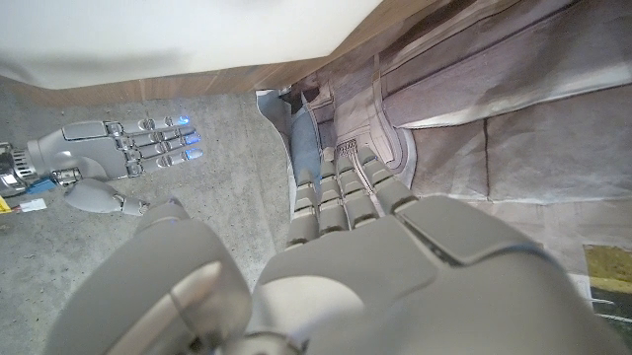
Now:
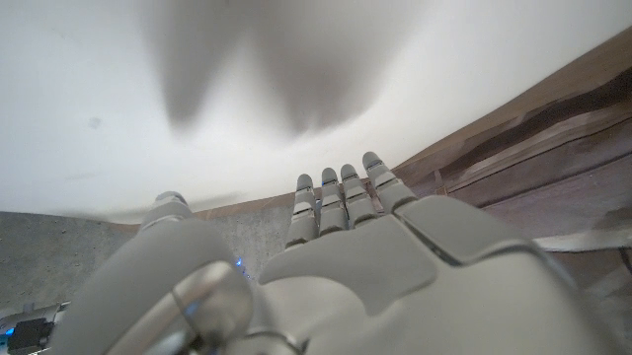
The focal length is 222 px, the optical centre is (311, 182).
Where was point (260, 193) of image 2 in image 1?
[193, 62]
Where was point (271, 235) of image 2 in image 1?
[220, 123]
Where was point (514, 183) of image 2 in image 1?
[431, 64]
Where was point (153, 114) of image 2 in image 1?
out of view
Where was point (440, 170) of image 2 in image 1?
[380, 53]
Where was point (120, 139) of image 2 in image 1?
out of view
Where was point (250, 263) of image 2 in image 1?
[200, 149]
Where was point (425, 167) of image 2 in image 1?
[367, 50]
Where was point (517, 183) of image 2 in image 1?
[433, 64]
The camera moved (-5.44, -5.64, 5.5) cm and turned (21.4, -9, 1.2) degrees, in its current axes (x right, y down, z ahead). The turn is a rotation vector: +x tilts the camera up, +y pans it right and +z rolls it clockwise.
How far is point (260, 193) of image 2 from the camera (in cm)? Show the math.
Match in image 1: (193, 62)
Lens distortion: small, but non-square pixels can throw off triangulation
Estimated depth ≈ 47.2 cm
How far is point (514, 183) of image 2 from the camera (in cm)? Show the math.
Match in image 1: (431, 64)
Lens distortion: small, but non-square pixels can throw off triangulation
Estimated depth ≈ 39.4 cm
